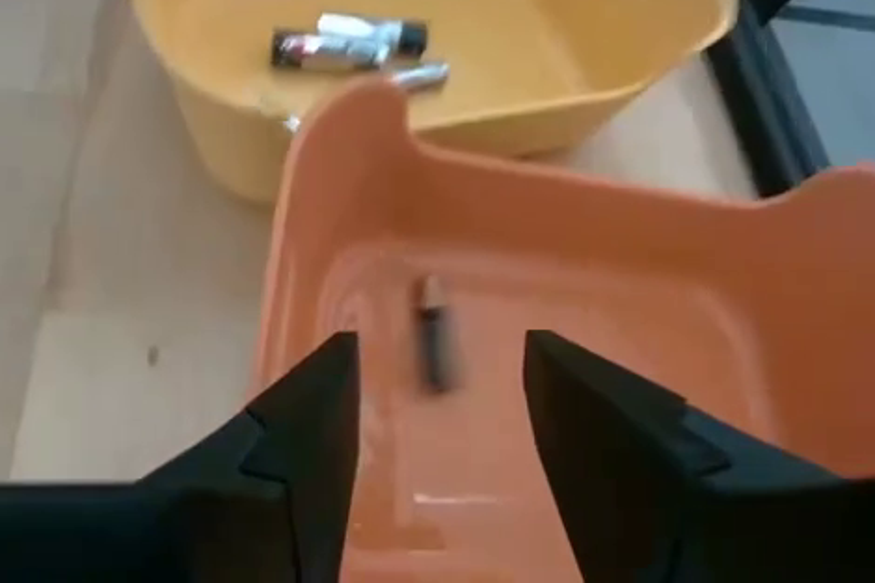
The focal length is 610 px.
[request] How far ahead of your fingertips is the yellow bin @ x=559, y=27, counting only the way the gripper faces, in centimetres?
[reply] About 20.8 centimetres
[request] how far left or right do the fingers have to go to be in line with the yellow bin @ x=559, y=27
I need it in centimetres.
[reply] 7.1 centimetres right
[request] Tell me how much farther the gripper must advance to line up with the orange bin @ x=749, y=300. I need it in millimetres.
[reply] About 109 millimetres
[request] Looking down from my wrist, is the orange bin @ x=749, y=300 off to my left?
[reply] No
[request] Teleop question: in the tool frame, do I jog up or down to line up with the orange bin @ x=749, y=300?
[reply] Down
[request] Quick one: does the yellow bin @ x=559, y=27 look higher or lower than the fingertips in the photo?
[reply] Higher
